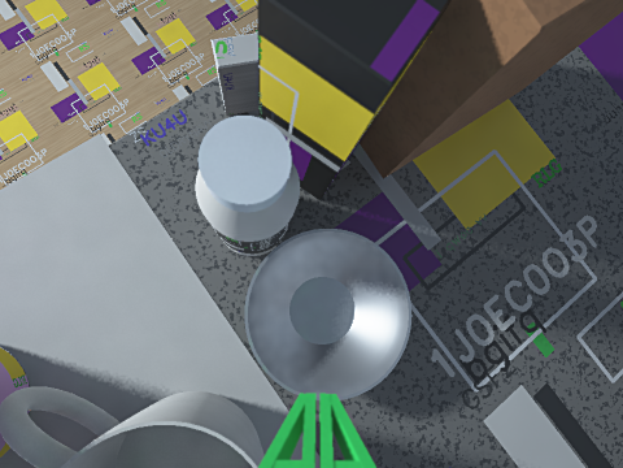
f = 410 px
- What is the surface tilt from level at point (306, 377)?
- 51 degrees
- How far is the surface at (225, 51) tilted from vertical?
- 90 degrees
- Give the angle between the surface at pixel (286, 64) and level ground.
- 90 degrees
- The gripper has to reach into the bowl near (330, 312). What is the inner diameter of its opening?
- 85 millimeters
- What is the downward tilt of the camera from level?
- 79 degrees
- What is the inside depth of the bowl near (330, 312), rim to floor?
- 27 millimeters
